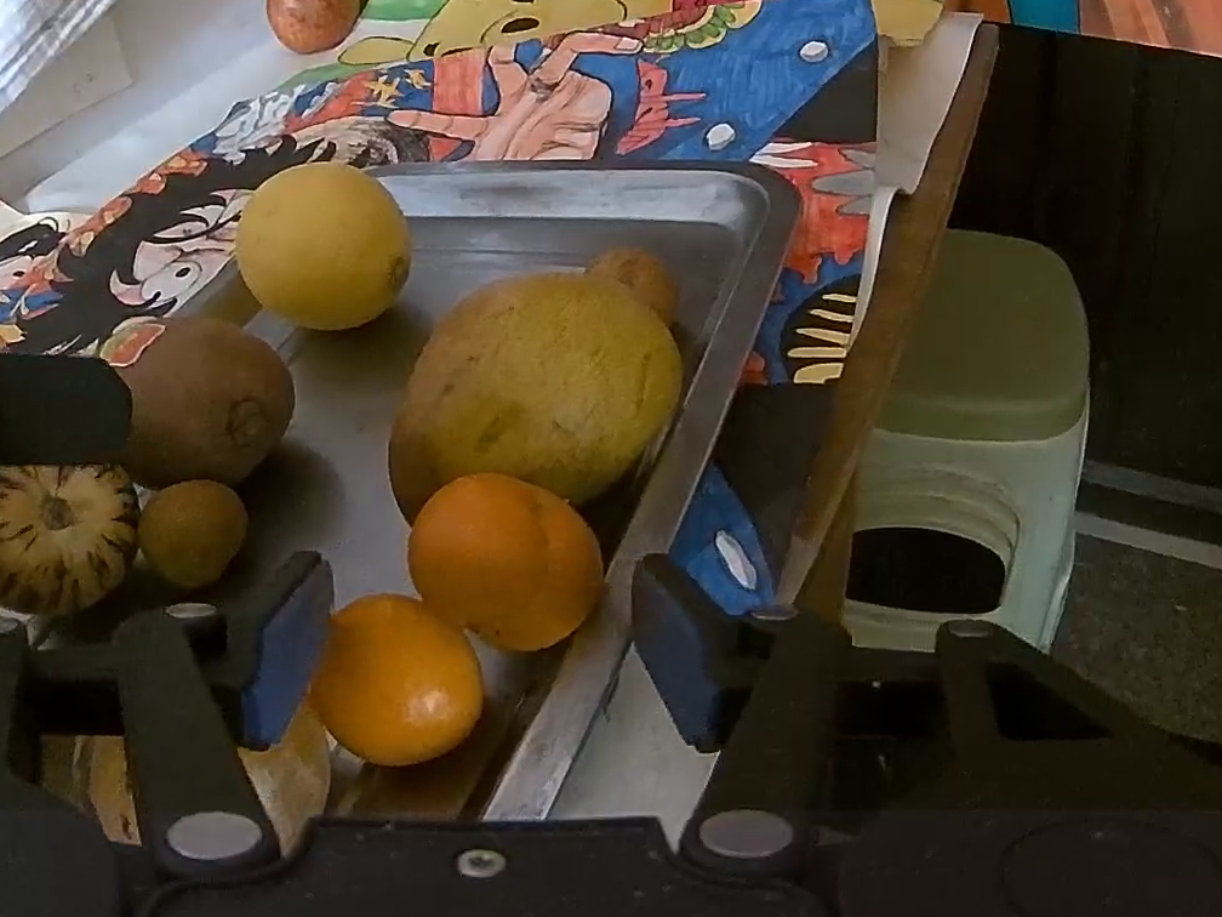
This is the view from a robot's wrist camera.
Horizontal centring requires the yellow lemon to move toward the right.
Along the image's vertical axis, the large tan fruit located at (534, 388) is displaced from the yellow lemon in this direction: down.
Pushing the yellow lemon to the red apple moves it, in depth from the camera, farther
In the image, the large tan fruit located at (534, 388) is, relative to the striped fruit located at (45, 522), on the right.
